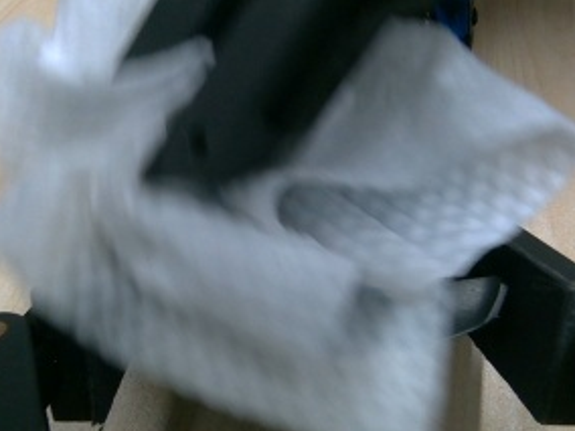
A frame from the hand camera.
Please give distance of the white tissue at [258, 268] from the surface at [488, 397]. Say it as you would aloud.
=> Seven centimetres.
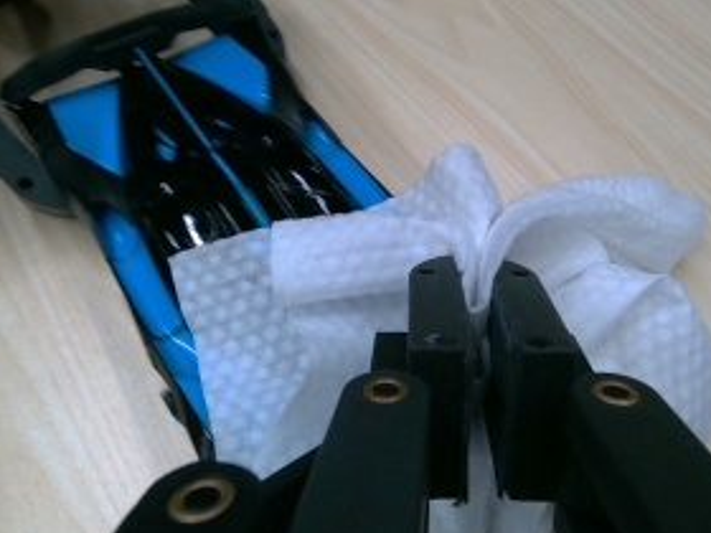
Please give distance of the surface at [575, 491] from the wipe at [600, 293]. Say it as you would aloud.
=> Four centimetres.
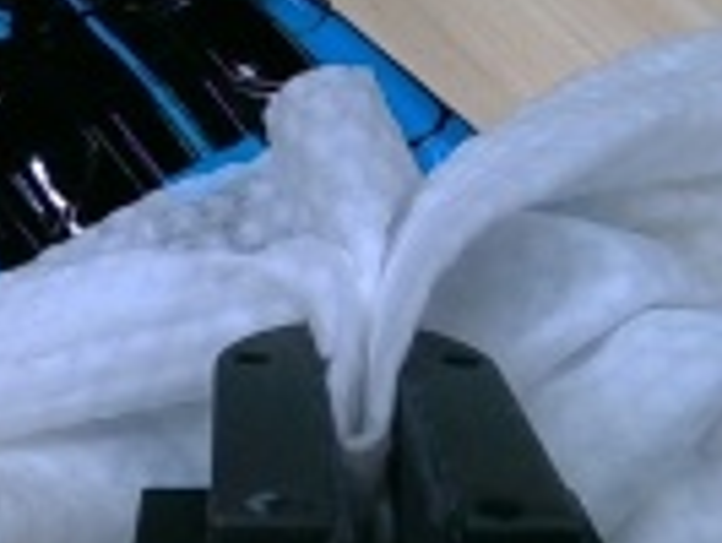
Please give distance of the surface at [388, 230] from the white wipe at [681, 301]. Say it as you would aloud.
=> Three centimetres.
